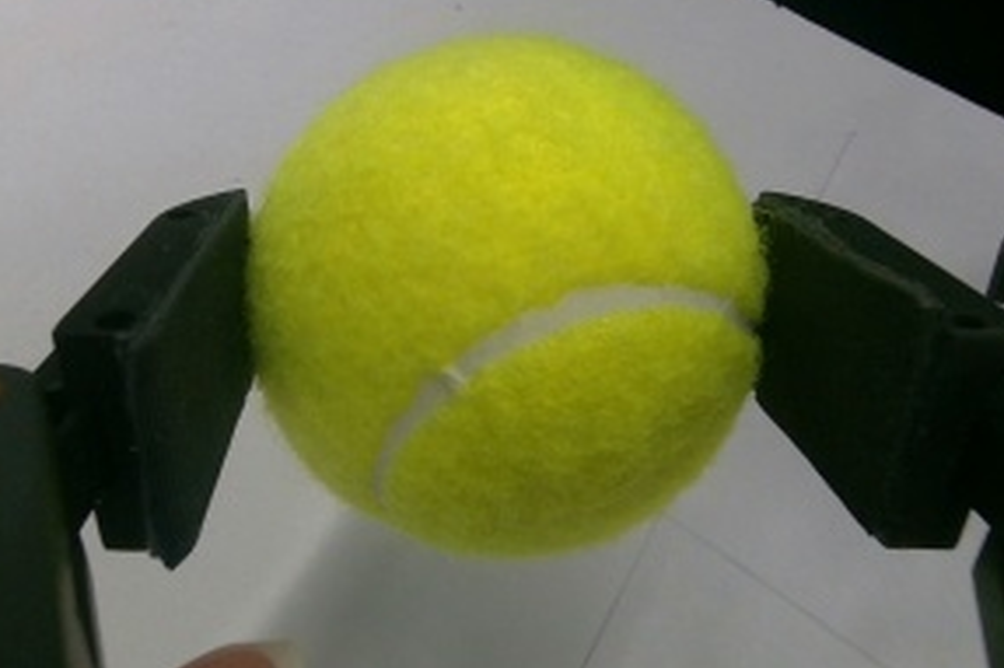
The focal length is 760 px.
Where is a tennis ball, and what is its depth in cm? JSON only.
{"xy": [508, 267], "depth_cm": 6.5}
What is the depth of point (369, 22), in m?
0.275
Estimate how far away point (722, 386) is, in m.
0.077
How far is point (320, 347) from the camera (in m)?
0.072
